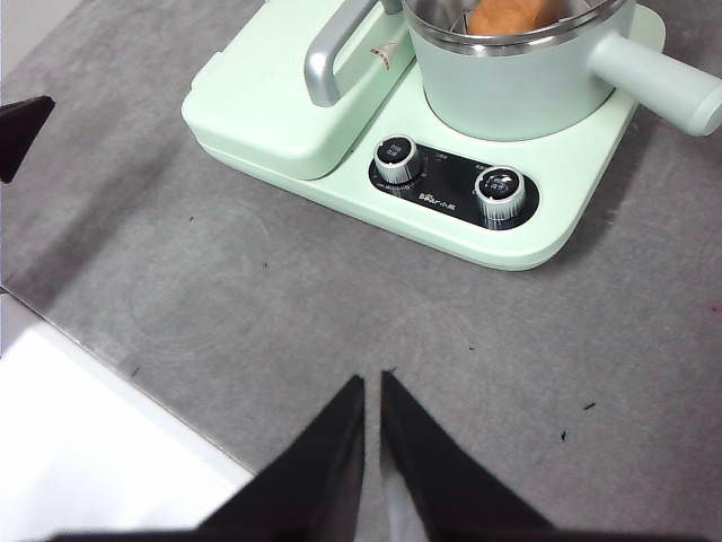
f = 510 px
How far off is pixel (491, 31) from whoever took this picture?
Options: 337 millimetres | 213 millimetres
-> 337 millimetres
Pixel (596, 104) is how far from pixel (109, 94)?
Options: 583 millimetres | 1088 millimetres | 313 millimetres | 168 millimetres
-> 583 millimetres
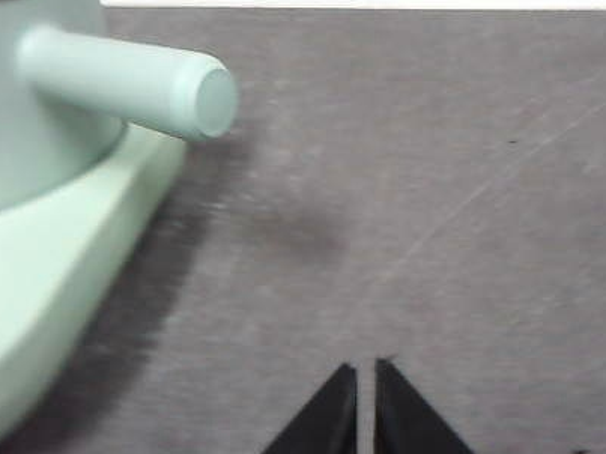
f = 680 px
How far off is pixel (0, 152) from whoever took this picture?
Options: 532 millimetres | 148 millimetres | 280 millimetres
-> 280 millimetres
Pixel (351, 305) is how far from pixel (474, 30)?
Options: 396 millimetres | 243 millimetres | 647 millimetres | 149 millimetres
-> 396 millimetres
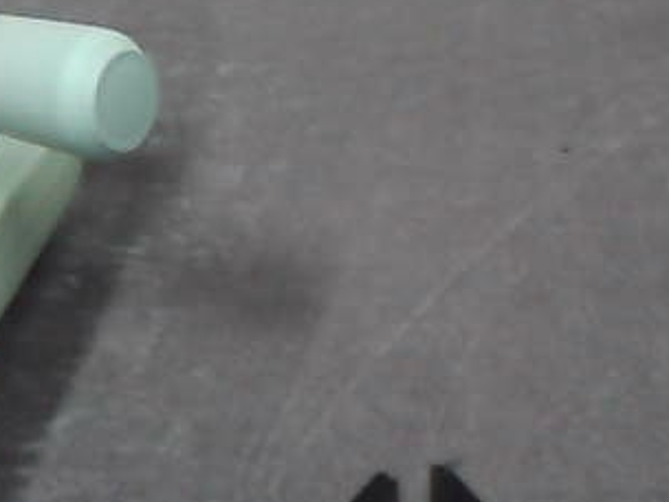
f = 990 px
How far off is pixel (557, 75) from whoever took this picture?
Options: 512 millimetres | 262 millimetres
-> 512 millimetres
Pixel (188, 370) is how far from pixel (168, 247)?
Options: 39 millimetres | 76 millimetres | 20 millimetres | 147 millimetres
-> 76 millimetres
